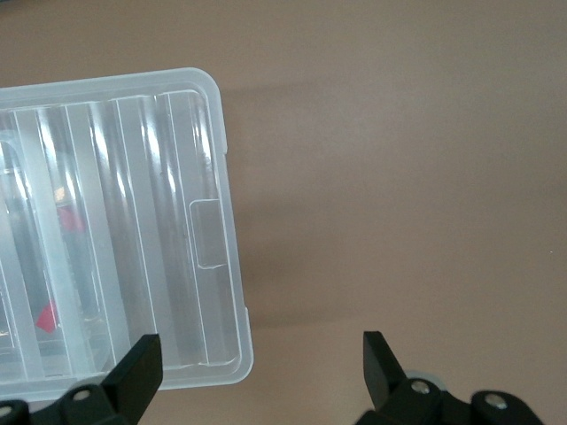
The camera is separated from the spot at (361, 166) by 578 millimetres.
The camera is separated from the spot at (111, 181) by 450 millimetres.
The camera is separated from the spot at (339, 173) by 580 millimetres.
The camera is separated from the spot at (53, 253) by 433 millimetres.
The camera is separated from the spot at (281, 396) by 643 millimetres.
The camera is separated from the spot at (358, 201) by 587 millimetres.
